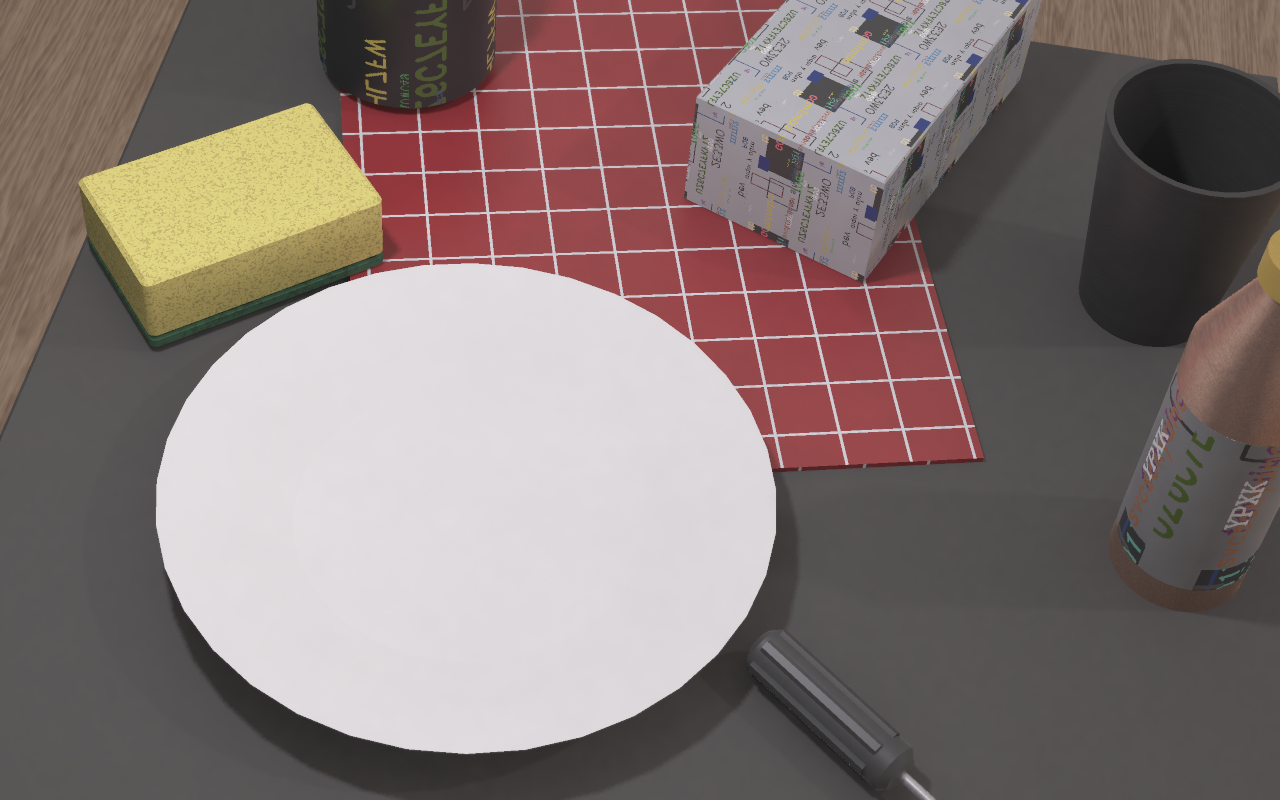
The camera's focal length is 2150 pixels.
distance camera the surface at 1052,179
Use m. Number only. 1.034
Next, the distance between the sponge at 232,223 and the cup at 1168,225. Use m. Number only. 0.395
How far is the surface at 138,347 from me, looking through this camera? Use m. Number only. 0.921
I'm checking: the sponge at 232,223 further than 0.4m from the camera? Yes.
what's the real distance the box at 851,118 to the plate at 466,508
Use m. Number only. 0.249
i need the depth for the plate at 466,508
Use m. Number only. 0.870
